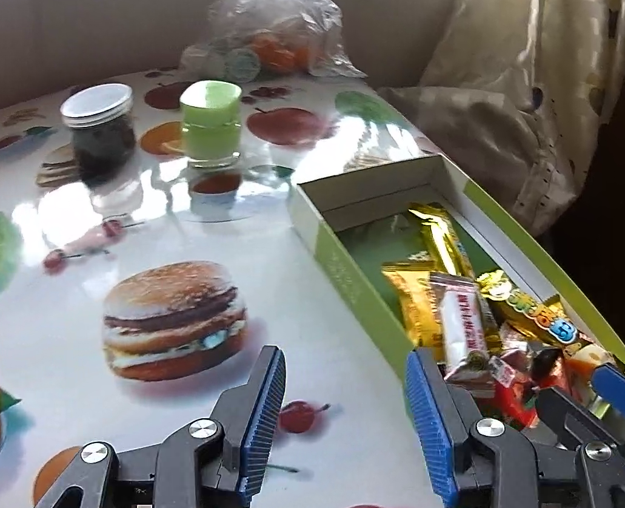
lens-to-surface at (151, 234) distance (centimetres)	25.9
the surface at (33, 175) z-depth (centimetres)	29.0
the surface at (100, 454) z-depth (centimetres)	6.6
